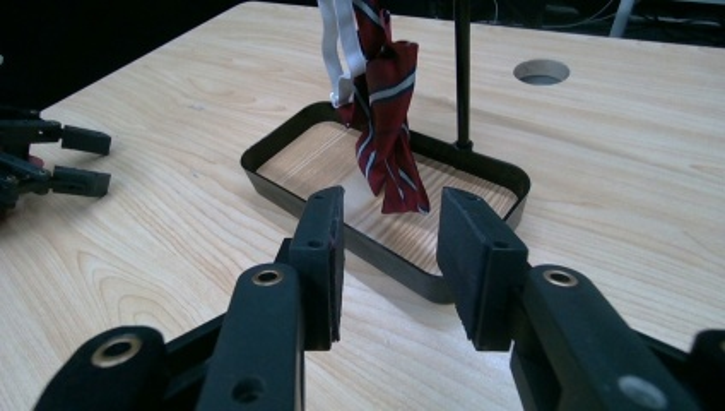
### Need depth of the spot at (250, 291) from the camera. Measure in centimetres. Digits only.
6.6

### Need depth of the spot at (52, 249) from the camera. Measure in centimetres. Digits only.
30.6

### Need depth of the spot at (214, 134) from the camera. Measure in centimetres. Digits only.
38.2

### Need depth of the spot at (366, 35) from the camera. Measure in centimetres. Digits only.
19.6

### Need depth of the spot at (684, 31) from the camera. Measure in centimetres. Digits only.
150.3

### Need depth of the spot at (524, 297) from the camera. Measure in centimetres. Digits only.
7.2

